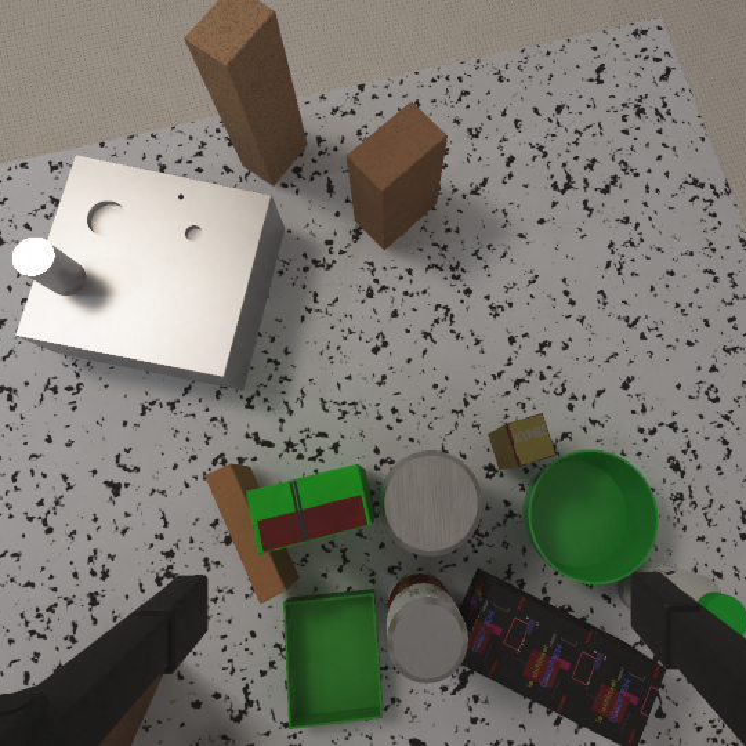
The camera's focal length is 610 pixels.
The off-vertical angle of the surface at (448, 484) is 90°.
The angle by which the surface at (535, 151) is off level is 0°.
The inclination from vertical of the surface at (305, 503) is 90°.
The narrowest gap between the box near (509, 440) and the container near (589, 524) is 0.8 centimeters.
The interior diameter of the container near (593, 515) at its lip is 10.3 centimeters.
